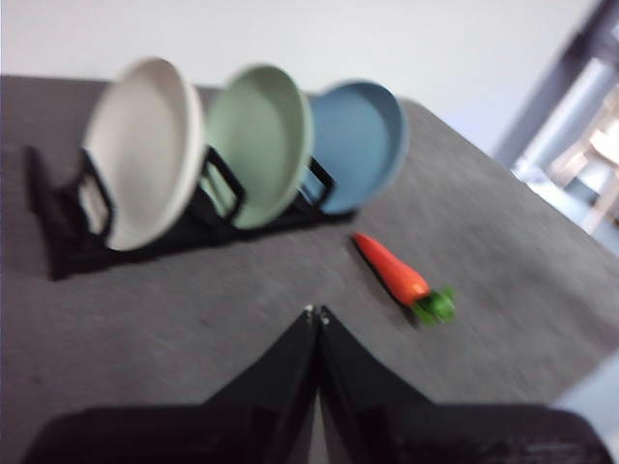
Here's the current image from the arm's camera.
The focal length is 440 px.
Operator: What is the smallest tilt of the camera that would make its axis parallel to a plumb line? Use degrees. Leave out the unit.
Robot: 53
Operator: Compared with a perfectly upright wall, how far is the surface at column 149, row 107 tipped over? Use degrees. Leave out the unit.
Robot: 18
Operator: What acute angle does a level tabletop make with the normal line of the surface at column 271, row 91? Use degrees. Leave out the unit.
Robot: 4
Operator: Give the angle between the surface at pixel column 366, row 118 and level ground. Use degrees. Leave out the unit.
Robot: 65
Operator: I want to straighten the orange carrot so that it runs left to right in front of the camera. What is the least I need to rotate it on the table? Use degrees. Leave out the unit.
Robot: 53
